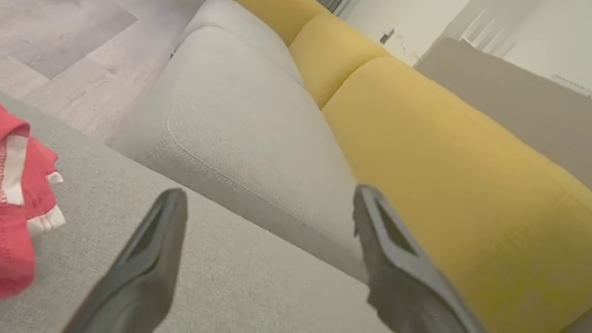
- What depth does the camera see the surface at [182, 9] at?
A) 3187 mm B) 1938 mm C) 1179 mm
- A
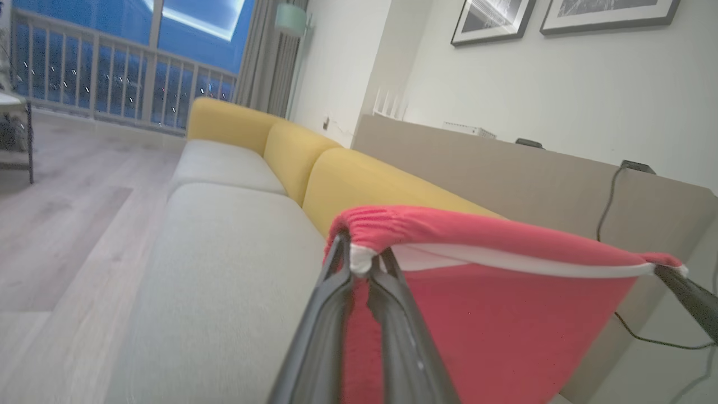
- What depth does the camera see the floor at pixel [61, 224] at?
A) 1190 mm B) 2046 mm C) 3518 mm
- A
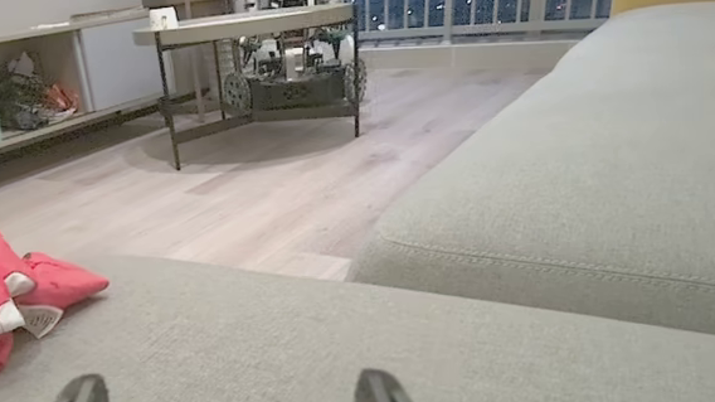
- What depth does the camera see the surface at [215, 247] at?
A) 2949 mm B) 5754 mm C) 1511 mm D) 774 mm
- C
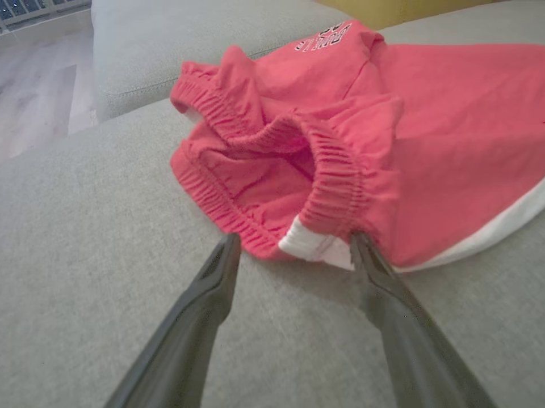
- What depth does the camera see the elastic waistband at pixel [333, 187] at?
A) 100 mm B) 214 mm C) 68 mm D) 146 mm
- A
